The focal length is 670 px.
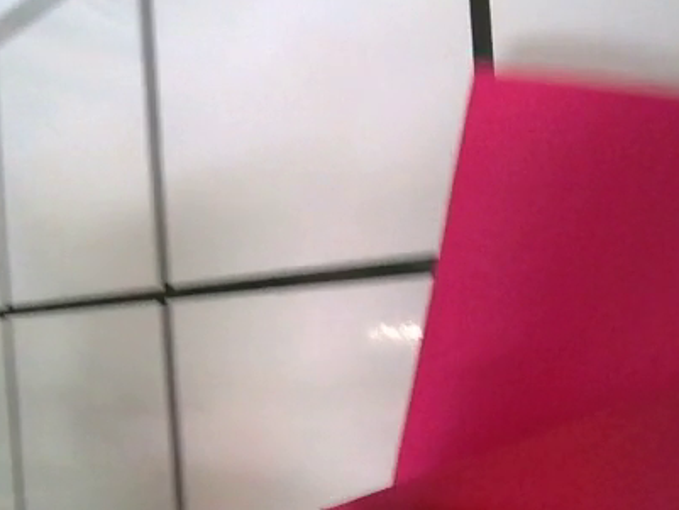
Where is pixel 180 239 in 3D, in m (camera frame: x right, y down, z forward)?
(-0.042, -0.004, 0.178)

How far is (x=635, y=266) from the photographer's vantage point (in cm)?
9.7

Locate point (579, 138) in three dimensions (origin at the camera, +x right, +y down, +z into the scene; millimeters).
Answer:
(37, -18, 103)

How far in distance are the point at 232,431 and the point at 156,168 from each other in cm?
7.4

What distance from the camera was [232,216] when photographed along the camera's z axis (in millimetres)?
164

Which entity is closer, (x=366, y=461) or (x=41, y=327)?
(x=366, y=461)

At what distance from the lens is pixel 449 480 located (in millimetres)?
84

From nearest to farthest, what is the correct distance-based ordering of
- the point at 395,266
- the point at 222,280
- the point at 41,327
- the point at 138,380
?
the point at 395,266 < the point at 222,280 < the point at 138,380 < the point at 41,327

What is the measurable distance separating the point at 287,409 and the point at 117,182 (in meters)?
0.09

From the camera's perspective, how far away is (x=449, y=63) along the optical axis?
0.12 m

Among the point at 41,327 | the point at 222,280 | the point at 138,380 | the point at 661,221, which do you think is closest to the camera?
the point at 661,221

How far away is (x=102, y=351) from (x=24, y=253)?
5.8 centimetres

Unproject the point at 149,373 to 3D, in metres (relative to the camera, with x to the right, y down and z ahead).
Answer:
(-0.053, 0.033, 0.186)

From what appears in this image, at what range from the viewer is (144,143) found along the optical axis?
0.617 ft

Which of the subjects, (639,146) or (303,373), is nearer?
(639,146)

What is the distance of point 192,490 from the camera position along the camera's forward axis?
0.571 feet

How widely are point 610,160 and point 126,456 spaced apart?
159mm

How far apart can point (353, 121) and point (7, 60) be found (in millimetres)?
164

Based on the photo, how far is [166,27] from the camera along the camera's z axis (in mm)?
182

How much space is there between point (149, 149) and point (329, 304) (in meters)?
0.08

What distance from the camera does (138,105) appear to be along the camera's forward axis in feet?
0.63

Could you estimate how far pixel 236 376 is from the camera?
16.3 cm

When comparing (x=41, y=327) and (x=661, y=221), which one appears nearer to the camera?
(x=661, y=221)
